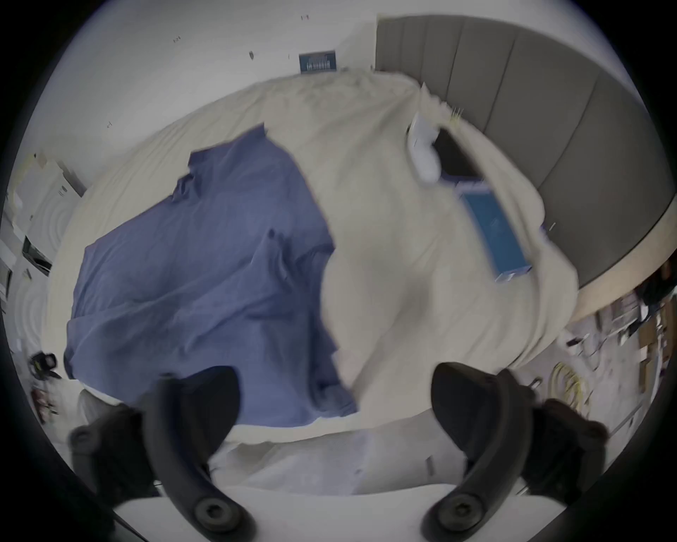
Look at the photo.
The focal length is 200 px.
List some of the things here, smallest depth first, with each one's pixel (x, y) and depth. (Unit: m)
- blue box: [507, 260]; 0.202 m
- white plastic object: [421, 135]; 0.247 m

